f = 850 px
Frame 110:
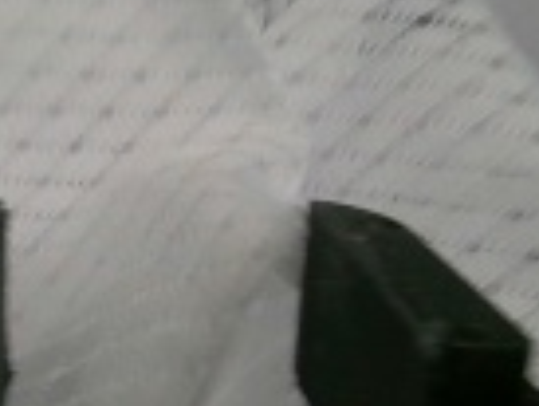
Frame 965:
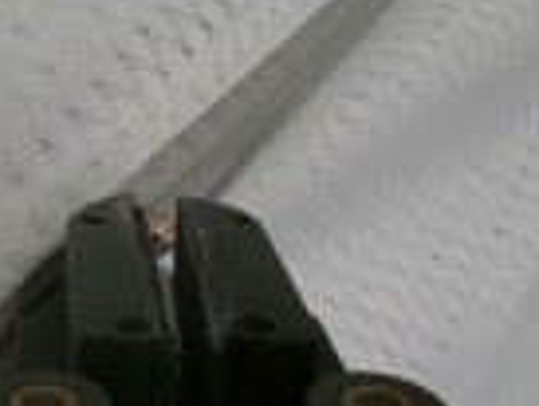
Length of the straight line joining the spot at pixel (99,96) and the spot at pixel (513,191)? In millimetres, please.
111mm

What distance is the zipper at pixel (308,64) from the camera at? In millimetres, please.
178mm

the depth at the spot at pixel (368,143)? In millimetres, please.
176mm

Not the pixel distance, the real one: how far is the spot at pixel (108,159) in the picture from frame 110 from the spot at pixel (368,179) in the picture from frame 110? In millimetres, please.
62mm

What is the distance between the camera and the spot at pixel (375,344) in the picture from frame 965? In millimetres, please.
172mm

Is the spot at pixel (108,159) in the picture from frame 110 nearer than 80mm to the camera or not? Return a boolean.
False

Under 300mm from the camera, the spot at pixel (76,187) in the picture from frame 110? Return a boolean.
True

